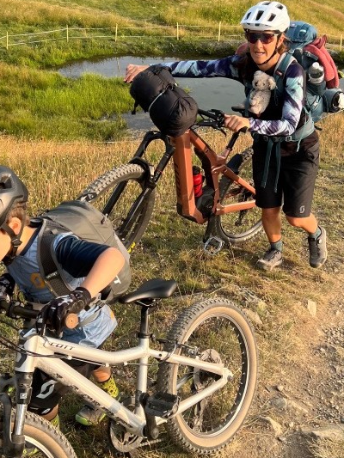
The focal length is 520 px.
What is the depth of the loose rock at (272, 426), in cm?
384.7
